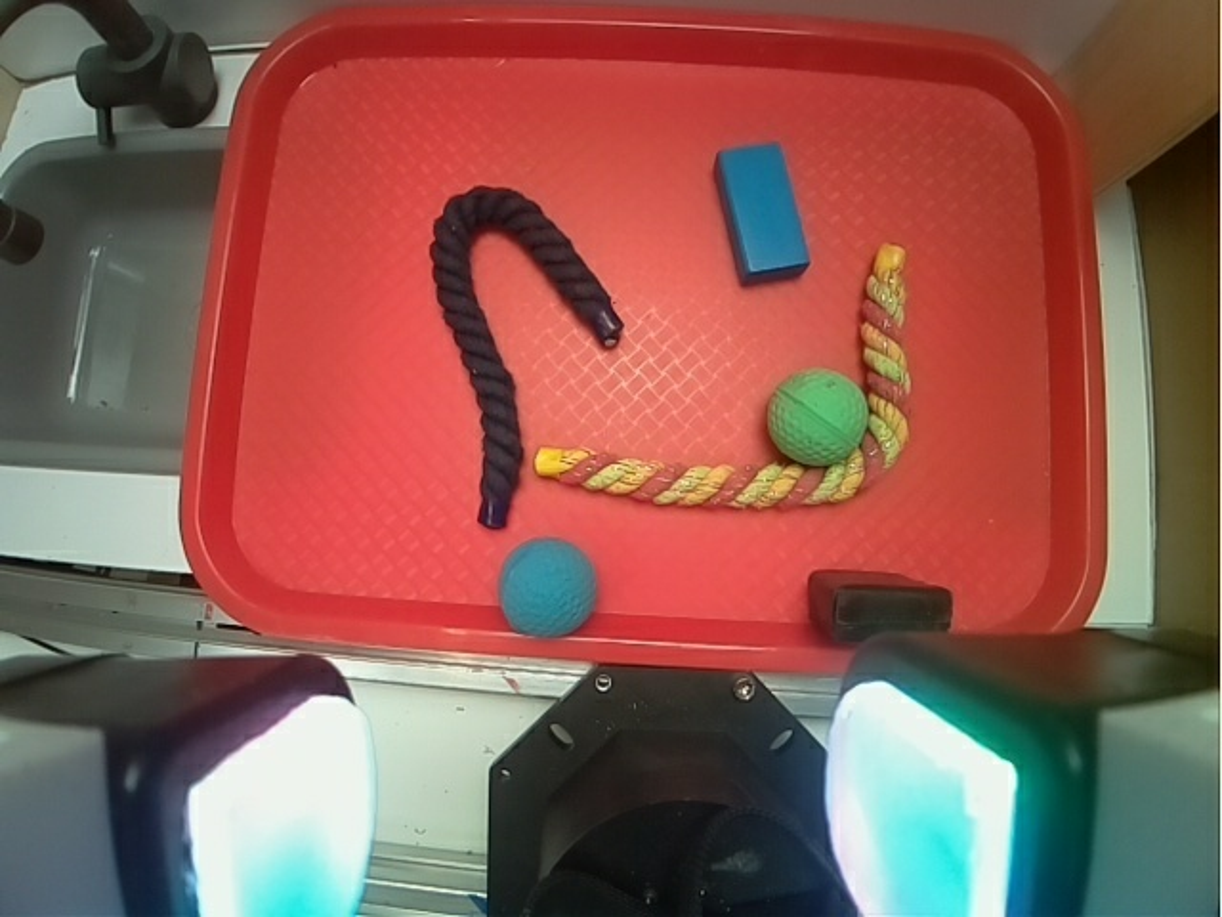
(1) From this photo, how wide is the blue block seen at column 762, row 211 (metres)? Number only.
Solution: 0.032
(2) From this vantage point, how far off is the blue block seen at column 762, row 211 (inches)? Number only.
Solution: 11.2
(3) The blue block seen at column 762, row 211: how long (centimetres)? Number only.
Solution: 6.5
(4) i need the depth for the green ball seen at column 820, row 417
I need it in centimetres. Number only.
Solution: 25.2
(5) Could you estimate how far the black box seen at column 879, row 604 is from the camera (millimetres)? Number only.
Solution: 240
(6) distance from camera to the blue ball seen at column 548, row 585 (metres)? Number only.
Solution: 0.255
